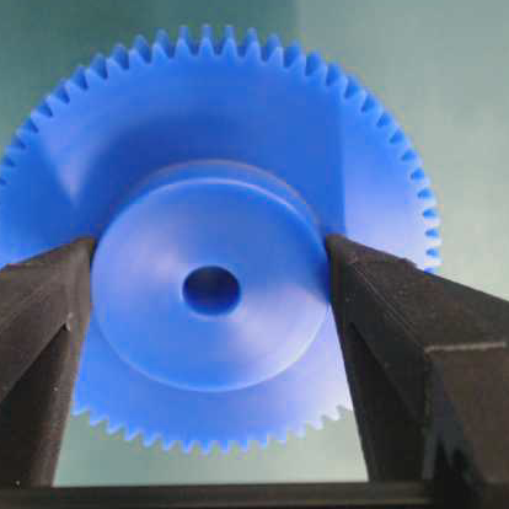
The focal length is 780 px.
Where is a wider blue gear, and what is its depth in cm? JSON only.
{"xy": [153, 167], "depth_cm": 16.3}
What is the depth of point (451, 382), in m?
0.090
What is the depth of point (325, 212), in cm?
16.7
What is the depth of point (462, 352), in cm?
9.6
